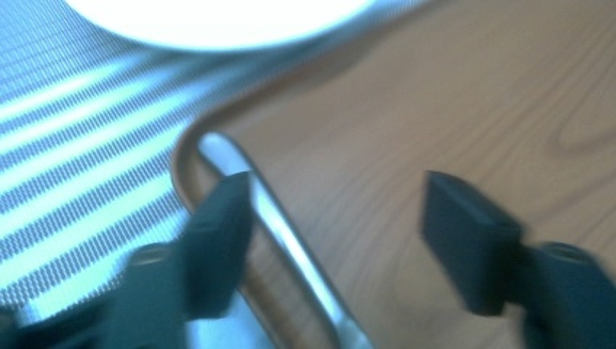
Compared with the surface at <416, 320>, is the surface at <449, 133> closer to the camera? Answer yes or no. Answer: No.
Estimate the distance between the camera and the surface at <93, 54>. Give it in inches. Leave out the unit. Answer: 7.5
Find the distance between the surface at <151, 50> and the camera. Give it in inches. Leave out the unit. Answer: 7.7
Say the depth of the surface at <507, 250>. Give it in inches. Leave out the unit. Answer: 2.7
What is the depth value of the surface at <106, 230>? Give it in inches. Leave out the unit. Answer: 5.5
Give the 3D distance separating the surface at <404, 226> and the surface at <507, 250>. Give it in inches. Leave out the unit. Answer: 3.0
